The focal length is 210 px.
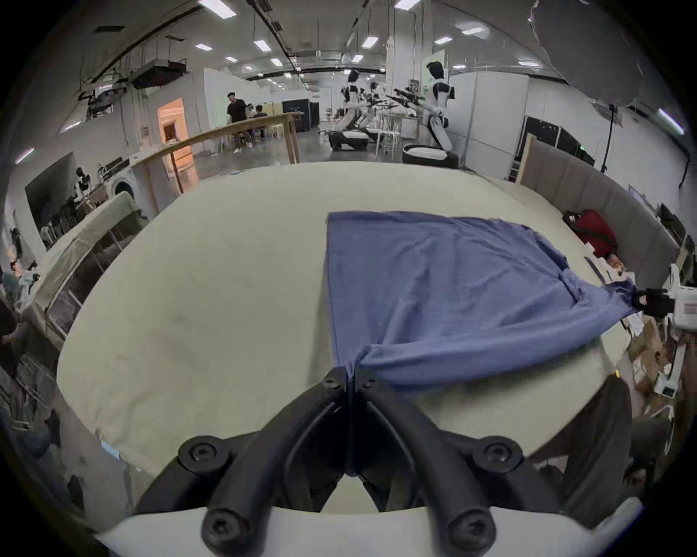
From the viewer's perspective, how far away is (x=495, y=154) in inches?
81.27

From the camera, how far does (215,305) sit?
0.279 m

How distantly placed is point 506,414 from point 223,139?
24.153ft

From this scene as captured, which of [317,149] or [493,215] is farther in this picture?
[317,149]

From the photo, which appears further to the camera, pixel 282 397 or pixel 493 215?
pixel 493 215

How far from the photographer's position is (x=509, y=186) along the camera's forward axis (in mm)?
875

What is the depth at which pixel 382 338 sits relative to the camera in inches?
9.36

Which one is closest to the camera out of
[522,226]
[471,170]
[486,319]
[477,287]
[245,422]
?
[245,422]

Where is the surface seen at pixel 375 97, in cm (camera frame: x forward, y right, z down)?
(272.7, 47.4, -324.9)

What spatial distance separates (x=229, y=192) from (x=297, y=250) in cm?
54.9

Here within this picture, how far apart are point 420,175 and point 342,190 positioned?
423 mm

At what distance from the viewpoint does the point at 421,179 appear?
2.432ft

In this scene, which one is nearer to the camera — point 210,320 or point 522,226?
point 210,320

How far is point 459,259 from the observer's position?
0.348 meters

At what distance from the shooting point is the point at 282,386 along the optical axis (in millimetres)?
200

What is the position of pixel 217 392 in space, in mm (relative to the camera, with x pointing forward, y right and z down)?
(186, -154, 133)

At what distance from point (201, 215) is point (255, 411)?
24.62 inches

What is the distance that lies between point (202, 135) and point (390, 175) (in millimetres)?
1621

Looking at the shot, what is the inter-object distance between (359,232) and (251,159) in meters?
4.400

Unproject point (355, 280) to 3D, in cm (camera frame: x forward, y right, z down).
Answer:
(30.6, 1.0, 0.1)

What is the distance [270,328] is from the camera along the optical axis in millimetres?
255

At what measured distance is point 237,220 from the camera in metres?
0.485

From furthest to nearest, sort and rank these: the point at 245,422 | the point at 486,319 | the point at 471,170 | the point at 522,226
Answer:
the point at 471,170 > the point at 522,226 > the point at 486,319 > the point at 245,422
